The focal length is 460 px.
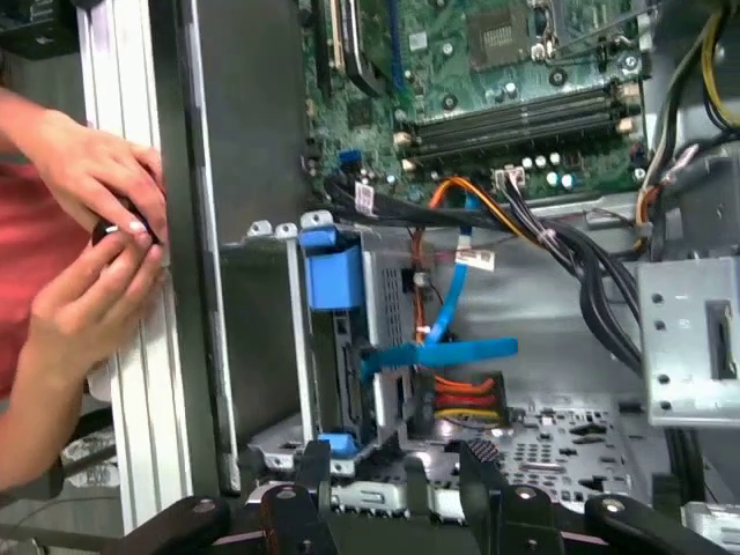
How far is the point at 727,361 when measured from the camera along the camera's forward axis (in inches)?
6.40

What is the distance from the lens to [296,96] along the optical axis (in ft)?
1.23

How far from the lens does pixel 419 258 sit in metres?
0.30

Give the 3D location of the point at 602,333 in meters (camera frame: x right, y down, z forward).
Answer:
(0.110, 0.024, 0.214)

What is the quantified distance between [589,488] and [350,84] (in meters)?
0.33

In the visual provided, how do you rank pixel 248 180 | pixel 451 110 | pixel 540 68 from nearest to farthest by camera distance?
pixel 248 180, pixel 540 68, pixel 451 110

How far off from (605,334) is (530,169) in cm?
14.6

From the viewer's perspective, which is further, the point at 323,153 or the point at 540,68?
the point at 323,153

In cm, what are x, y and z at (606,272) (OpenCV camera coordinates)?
(12.8, -0.6, 24.4)

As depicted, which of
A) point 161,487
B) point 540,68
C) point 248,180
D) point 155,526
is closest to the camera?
point 155,526

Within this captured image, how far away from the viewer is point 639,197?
0.940 ft

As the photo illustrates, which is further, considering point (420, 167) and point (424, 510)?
point (420, 167)

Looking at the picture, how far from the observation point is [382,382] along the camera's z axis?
0.768 ft

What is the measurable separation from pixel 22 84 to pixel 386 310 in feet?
7.29

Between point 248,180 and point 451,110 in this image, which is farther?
point 451,110

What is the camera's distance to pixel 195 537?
95 millimetres

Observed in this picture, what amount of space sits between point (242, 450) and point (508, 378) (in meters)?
0.20

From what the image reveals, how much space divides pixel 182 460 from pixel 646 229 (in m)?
0.48

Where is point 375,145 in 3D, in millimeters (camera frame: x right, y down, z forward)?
(6, -109, 365)

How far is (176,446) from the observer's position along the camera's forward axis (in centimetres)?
48.5

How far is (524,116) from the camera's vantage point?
31.6 cm

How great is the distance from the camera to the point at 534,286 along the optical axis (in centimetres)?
34.2

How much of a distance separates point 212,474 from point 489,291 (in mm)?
230
